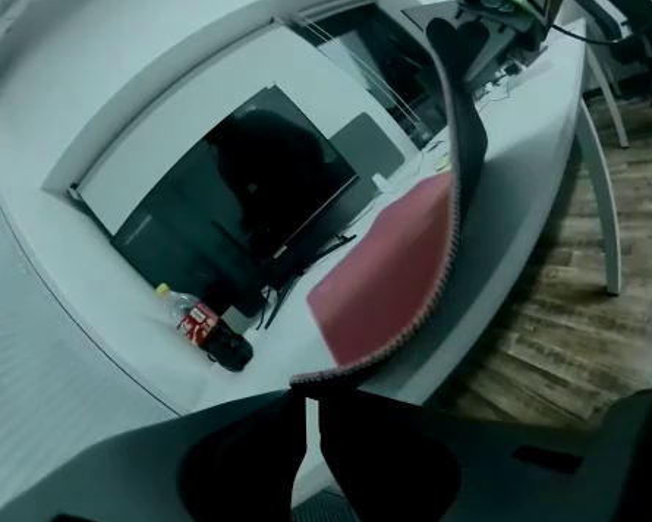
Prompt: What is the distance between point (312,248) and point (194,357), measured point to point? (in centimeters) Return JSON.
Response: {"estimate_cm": 56.1}

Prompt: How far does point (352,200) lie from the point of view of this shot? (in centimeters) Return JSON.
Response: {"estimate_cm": 74.9}

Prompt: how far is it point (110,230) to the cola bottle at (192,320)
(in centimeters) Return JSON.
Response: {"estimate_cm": 72.7}

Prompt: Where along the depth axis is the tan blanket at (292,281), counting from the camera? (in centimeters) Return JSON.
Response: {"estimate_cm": null}

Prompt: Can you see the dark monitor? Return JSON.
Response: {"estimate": true}

